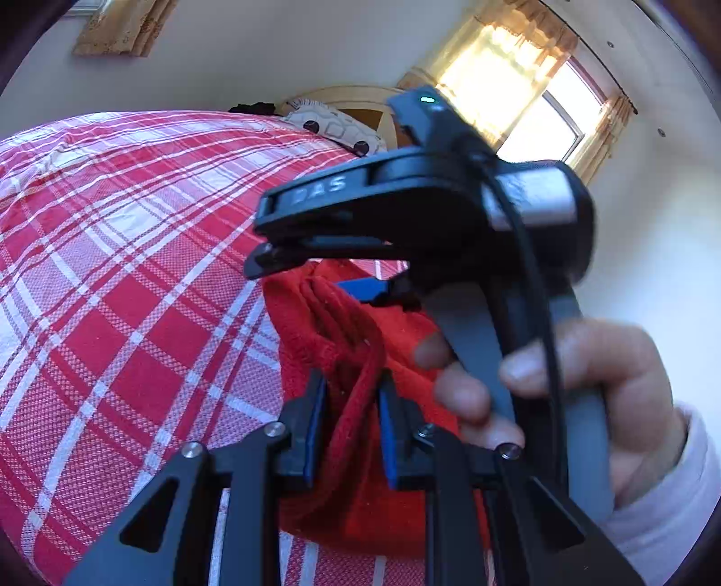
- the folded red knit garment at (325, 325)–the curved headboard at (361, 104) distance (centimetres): 179
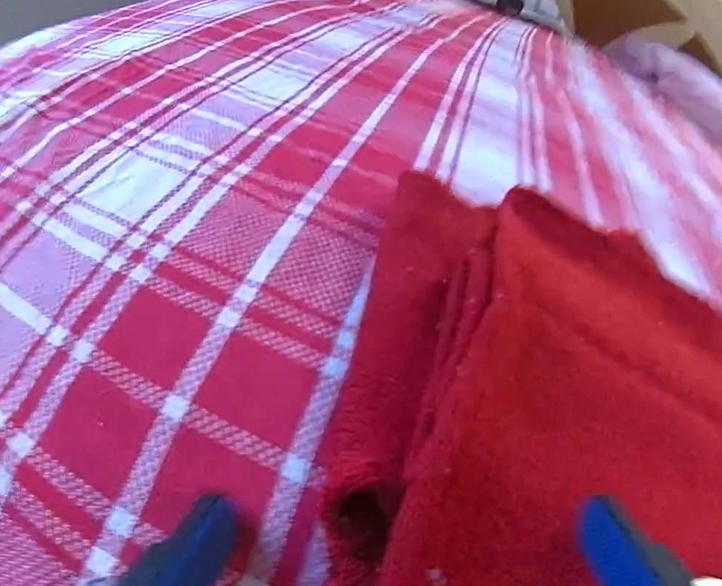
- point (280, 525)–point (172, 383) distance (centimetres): 5
